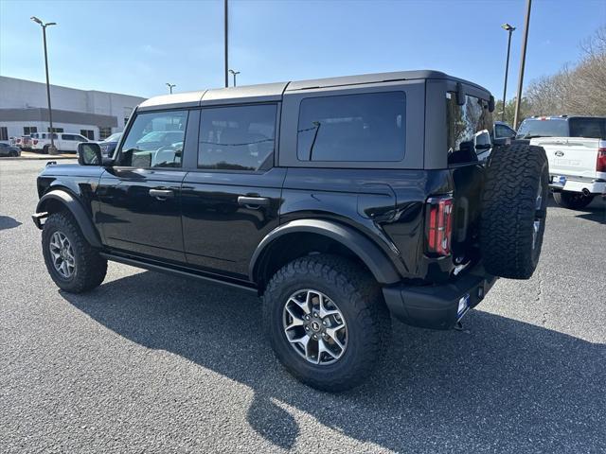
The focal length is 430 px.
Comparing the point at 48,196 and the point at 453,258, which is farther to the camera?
the point at 48,196

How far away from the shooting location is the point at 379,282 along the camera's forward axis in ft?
8.38

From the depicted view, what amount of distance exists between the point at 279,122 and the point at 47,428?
2332 millimetres

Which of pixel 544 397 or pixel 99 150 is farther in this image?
pixel 99 150

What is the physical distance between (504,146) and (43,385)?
345 centimetres

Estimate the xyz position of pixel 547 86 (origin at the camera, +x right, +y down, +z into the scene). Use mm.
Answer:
(25011, -14368, 44000)

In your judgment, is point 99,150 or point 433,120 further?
point 99,150

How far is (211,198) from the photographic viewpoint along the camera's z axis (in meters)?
3.24

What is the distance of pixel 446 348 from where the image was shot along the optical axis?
3.37 metres

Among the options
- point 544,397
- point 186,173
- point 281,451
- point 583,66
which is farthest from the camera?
point 583,66

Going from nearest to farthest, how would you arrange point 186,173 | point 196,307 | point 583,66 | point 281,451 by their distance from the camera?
point 281,451 < point 186,173 < point 196,307 < point 583,66

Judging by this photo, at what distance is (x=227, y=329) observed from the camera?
12.1ft

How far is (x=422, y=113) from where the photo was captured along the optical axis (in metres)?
2.49

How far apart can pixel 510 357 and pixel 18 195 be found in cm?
1226

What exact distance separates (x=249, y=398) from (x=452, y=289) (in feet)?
4.67

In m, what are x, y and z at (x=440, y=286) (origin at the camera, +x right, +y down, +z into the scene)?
(0.81, 0.35, 2.54)

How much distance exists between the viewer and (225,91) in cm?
340

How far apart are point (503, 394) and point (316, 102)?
226 cm

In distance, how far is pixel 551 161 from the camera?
829 cm

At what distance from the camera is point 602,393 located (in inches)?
109

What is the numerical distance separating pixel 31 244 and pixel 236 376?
16.5 feet

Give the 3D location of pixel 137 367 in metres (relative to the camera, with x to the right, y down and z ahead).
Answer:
(-1.17, 1.00, 3.06)

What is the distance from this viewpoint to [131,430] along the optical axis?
2406 mm
